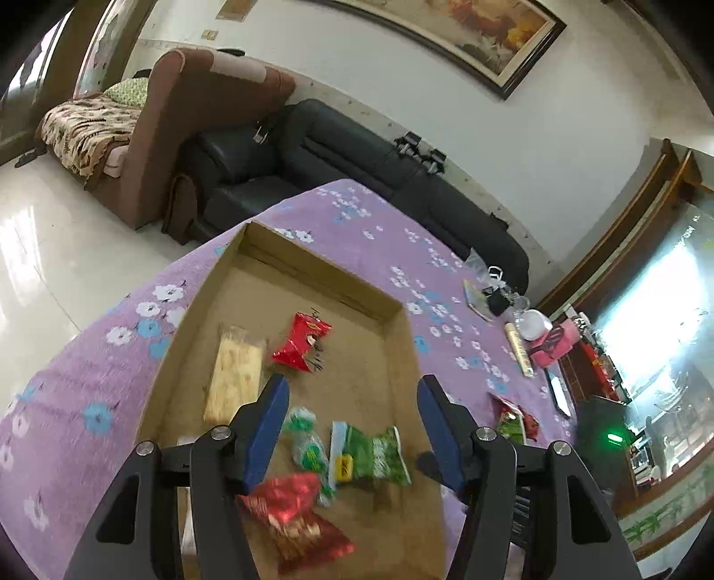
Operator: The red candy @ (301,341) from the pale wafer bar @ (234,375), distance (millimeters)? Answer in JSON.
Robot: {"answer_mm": 68}
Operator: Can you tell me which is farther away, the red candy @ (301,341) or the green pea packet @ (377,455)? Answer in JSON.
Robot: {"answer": "red candy"}
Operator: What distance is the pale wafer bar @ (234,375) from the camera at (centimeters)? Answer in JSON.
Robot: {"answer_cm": 17.7}
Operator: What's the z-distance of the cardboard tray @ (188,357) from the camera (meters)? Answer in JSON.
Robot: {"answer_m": 0.169}
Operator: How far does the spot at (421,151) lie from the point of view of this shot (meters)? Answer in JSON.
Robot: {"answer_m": 1.423}
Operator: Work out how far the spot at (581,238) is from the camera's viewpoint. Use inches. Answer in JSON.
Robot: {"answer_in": 58.0}
